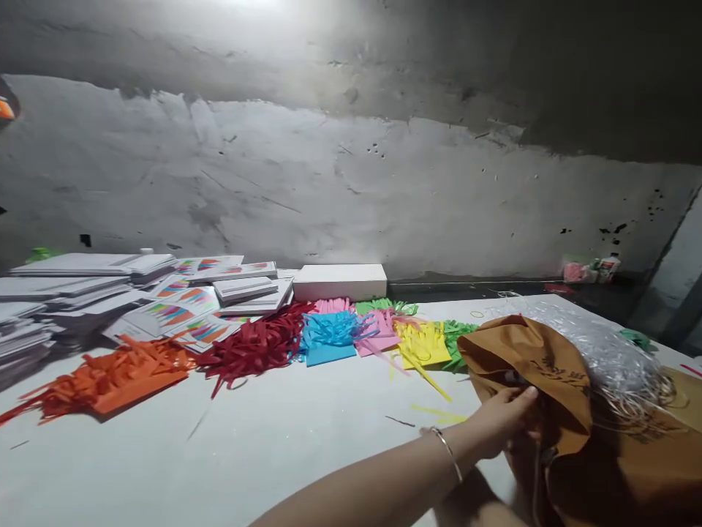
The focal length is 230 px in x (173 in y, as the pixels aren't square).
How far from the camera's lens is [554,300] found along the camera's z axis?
0.831 meters

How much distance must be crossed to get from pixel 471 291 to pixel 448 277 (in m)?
0.179

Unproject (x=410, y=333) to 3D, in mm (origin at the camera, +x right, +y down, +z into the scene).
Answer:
(176, 275, 660)

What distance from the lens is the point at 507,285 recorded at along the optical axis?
3.647 ft

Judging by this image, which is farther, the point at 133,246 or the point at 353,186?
the point at 133,246

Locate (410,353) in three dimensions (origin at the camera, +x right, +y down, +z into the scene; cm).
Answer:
(15.5, 30.9, 58.3)

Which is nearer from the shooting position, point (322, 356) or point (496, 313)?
point (322, 356)

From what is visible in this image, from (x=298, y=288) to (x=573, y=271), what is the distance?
1.385m

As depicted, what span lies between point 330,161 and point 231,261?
68.4 centimetres

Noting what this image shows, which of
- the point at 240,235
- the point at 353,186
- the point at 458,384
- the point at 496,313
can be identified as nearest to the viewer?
the point at 458,384

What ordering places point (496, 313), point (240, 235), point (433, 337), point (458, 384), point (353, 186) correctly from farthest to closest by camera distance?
point (240, 235) > point (353, 186) > point (496, 313) > point (433, 337) > point (458, 384)

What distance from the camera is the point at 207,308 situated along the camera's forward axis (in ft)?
2.833

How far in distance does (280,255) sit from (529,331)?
1.021 m

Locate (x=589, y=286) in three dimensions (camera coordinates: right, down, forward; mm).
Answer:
(1376, 179, 1066)

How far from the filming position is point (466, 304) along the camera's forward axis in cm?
88.2

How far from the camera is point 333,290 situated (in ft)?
3.130

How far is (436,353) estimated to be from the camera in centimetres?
56.6

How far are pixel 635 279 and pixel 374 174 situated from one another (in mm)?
1751

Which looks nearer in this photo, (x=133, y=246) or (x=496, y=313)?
(x=496, y=313)

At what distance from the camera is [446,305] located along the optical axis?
0.892 meters

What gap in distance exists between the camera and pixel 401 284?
1173 millimetres

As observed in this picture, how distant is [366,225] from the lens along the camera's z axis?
3.430ft

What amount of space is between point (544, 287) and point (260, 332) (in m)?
1.330
